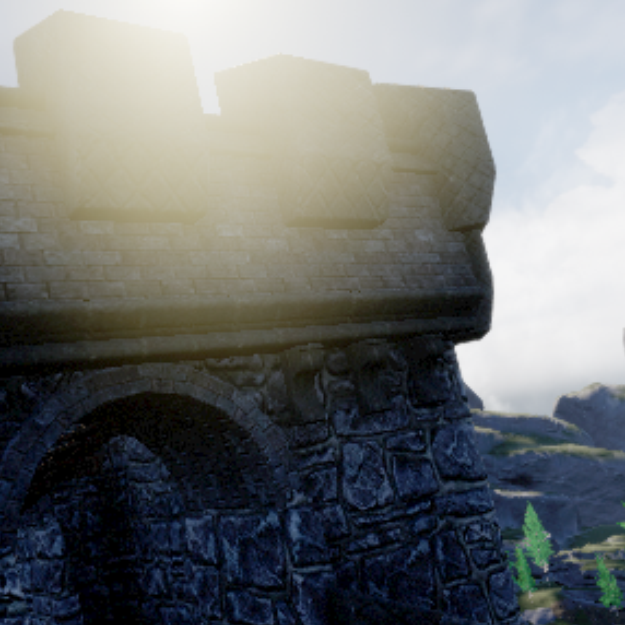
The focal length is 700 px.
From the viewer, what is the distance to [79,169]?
5.89 meters

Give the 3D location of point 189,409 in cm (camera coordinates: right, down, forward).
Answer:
(-133, 103, 723)

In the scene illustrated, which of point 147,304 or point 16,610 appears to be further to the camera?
point 147,304

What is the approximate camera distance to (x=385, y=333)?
840cm

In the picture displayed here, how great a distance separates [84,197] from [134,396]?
6.48 ft

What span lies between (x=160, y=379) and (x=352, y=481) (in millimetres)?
2650

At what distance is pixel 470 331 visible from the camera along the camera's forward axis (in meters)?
9.54

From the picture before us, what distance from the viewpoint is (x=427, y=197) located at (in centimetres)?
949

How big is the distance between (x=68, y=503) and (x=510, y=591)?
28.4 feet

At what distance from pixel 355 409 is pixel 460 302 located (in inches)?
82.9

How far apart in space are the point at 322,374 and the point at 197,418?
158cm

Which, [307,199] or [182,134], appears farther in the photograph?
[307,199]

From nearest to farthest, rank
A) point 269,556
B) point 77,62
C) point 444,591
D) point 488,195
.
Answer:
point 77,62 < point 269,556 < point 444,591 < point 488,195

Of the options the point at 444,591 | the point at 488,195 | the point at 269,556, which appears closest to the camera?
the point at 269,556

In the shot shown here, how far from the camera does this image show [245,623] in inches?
308

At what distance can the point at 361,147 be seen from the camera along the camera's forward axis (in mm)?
8115

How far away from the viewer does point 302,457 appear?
765 centimetres

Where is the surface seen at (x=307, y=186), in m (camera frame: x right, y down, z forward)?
(-0.10, -1.33, 7.59)

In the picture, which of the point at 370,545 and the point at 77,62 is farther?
the point at 370,545

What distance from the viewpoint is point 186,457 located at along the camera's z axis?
8.30 m

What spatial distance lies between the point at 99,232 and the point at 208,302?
1.24 meters

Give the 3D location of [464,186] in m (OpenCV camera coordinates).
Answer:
(1.90, -1.61, 9.62)

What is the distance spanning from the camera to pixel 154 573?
12.9 meters
